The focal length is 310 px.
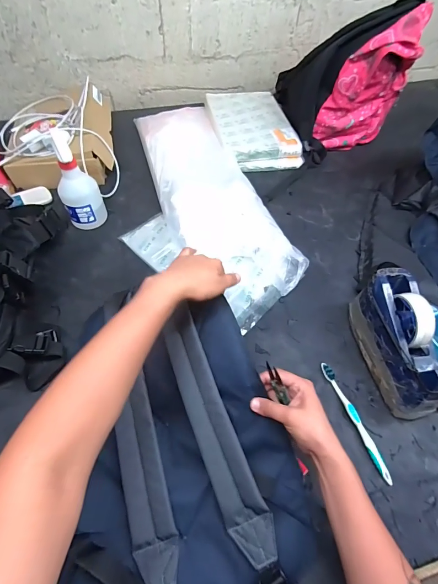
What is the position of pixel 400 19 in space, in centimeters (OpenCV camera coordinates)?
(35.9, -54.0, 60.9)

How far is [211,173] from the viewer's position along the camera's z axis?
72.0 centimetres

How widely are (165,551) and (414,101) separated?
1.398 meters

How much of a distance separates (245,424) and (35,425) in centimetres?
25.2

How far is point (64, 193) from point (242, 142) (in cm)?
45.2

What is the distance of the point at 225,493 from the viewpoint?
37.8 cm

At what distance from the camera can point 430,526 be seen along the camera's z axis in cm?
39.5

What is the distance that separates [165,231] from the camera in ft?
2.199

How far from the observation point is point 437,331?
0.533m

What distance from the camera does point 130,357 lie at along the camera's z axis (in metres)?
0.305

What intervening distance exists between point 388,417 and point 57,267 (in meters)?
0.648

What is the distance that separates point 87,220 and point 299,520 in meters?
0.645

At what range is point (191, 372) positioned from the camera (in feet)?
1.404

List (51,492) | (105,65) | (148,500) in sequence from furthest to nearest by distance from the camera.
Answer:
1. (105,65)
2. (148,500)
3. (51,492)

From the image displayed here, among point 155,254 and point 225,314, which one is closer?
point 225,314

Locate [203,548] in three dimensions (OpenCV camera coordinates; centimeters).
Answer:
(-1.9, 31.4, 37.5)

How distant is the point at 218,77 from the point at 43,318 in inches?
36.72

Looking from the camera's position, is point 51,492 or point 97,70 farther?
point 97,70

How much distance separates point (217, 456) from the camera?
0.391m

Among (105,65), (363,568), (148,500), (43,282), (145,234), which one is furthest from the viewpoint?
(105,65)

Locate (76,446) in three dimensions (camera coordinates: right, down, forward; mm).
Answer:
(-115, 125, 249)

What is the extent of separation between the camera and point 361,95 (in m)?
0.727
